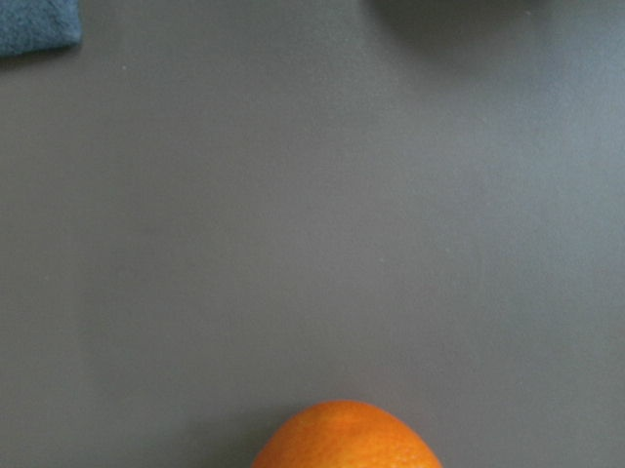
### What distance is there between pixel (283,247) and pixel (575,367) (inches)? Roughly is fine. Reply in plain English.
Taking depth into account, pixel (283,247) and pixel (575,367) are 5 inches apart.

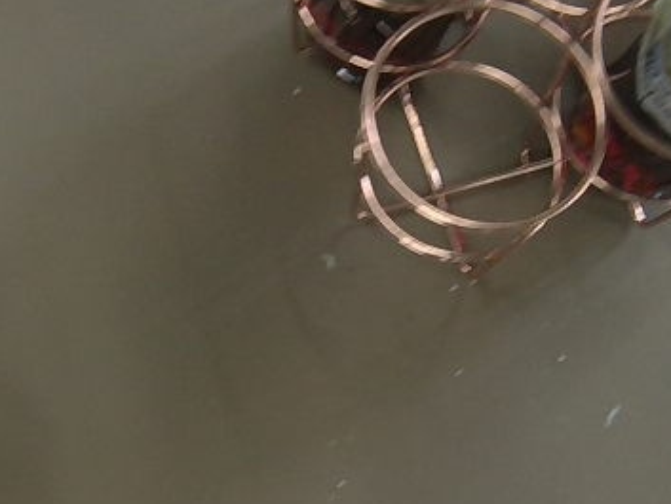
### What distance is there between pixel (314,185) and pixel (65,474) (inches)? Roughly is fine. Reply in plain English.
Taking depth into account, pixel (314,185) and pixel (65,474) are 7 inches apart.

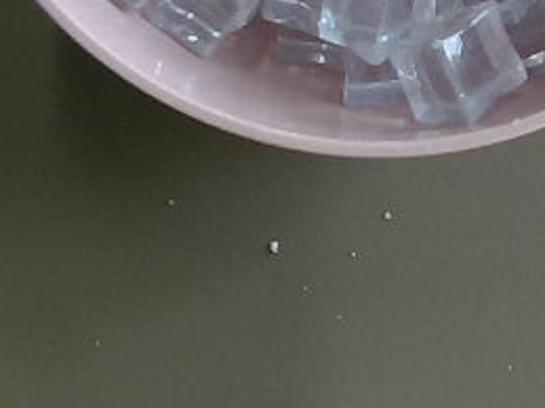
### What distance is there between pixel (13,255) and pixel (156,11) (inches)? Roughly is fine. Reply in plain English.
Taking depth into account, pixel (13,255) and pixel (156,11) are 4 inches apart.

